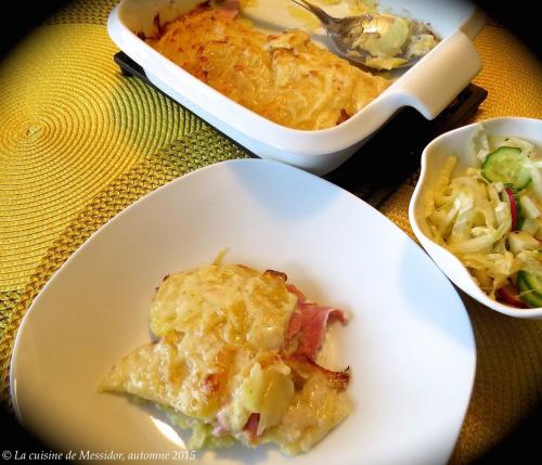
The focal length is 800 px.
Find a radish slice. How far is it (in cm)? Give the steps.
Location: (512, 206)
Edge pixels: (507, 188), (515, 228)
Size in pixels = √((515 - 507)² + (228 - 188)²) = 41 px
True size ≈ 2.7 cm
Depth = focal length · true size / size in pixels = 800 · 2.7 / 41 = 52.7 cm
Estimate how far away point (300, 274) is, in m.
0.571
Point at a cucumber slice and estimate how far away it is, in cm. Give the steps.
Location: (507, 167)
Edge pixels: (484, 160), (530, 173)
Size in pixels = √((530 - 484)² + (173 - 160)²) = 48 px
True size ≈ 3.3 cm
Depth = focal length · true size / size in pixels = 800 · 3.3 / 48 = 55.0 cm
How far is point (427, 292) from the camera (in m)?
0.529
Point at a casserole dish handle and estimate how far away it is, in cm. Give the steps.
Location: (439, 76)
Edge pixels: (399, 105), (473, 43)
Size in pixels = √((473 - 399)² + (105 - 43)²) = 97 px
True size ≈ 7.0 cm
Depth = focal length · true size / size in pixels = 800 · 7.0 / 97 = 57.7 cm
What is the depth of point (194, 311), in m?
0.520
